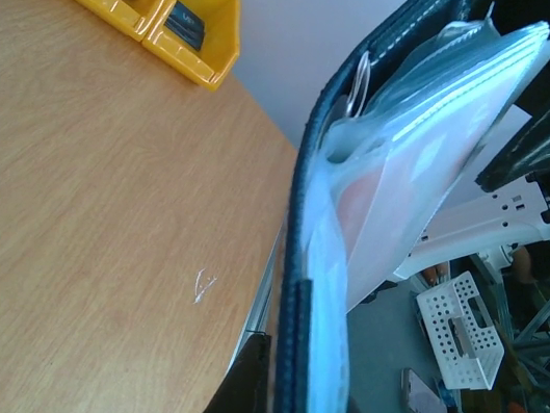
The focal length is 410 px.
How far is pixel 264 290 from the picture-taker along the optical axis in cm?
55.6

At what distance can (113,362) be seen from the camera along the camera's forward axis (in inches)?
14.57

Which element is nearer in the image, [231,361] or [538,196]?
[538,196]

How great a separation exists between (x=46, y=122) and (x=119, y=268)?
164 millimetres

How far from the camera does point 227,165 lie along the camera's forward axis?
0.596 metres

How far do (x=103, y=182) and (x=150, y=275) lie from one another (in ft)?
0.360

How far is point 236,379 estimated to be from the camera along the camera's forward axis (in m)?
0.070

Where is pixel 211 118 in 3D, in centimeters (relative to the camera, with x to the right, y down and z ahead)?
(-9.4, -13.1, 60.9)

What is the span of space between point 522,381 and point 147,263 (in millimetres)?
3542

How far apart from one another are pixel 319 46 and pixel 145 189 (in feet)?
1.322

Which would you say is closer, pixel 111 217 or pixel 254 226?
pixel 111 217

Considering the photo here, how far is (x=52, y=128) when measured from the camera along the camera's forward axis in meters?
0.412

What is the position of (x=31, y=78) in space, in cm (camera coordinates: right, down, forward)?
(-24.7, -13.0, 41.5)

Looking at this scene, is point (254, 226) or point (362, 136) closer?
point (362, 136)

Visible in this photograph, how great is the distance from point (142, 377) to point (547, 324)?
3851 mm

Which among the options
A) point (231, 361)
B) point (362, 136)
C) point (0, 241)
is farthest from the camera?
point (231, 361)

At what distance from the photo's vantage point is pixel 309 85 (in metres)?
0.739

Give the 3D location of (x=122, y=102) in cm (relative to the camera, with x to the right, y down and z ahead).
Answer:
(-18.4, -12.5, 49.2)

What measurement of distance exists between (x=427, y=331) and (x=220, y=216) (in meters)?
0.535

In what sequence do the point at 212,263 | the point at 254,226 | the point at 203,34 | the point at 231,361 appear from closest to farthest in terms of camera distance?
the point at 231,361 → the point at 212,263 → the point at 254,226 → the point at 203,34

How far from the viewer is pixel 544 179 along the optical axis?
414 mm

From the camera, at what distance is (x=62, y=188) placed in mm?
396

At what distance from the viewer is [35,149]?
15.39 inches
